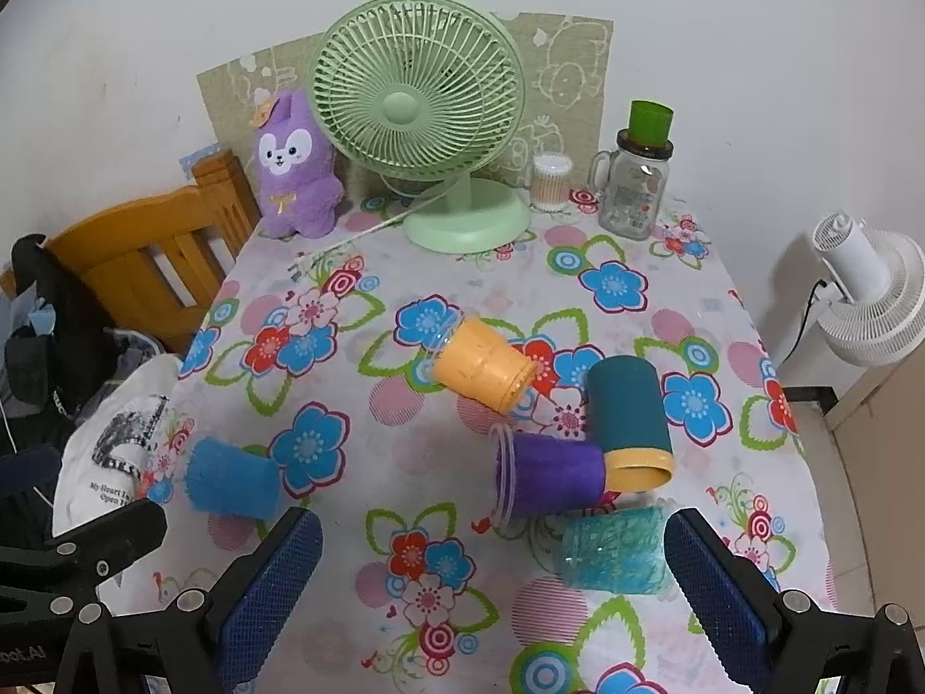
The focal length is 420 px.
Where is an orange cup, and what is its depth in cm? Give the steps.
Pixel: (478, 366)
Edges: (460, 394), (501, 336)
Span in pixels = sqrt((501 - 460)^2 + (394 - 336)^2) = 71 px
Real span ≈ 6.0 cm
Distance from the camera = focal length * real span / span in pixels = 420 * 6.0 / 71 = 35.5 cm
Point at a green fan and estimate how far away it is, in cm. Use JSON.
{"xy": [418, 79], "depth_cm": 28.1}
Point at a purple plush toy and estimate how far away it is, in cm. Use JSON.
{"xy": [298, 186], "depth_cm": 47.4}
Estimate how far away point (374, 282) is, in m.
0.481
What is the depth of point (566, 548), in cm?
26.4
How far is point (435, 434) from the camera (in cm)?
36.7
